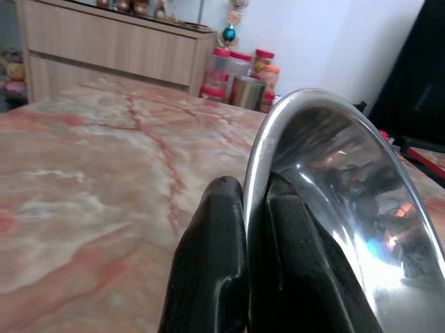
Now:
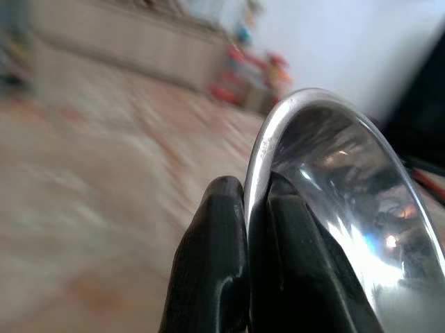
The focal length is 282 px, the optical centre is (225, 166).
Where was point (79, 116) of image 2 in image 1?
[75, 119]
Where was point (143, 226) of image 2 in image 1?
[144, 211]
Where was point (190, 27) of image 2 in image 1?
[174, 27]
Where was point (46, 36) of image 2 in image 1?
[35, 48]
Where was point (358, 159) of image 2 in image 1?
moved
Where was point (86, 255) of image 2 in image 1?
[94, 237]
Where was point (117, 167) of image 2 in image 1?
[115, 162]
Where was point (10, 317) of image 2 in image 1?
[34, 289]
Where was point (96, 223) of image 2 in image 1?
[100, 211]
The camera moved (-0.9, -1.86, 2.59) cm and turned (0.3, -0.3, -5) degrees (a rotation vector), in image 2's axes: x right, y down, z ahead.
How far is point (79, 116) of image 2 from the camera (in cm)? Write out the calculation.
Match in image 1: (75, 119)
Lens distortion: small
Corrected for the turn = (75, 119) rotated by (-0.3, 0.3, 5) degrees = (82, 108)
Parallax in y = 108 - 116 = -8 px, too small to triangulate
Estimated depth ≈ 46.2 cm
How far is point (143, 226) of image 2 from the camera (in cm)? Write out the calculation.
Match in image 1: (144, 211)
Lens distortion: small
Corrected for the turn = (144, 211) rotated by (-0.3, 0.3, 5) degrees = (142, 205)
Parallax in y = 205 - 226 = -21 px
Pixels from centre = 205 - 166 = 39 px
Depth = (focal length * move down - pixels from centre * move ahead) / parallax = (282 * (-1.86) - 39 * 2.59) / (-21) = (-524.52 - 101.01) / (-21) = -625.53 / (-21) = 29.8 cm
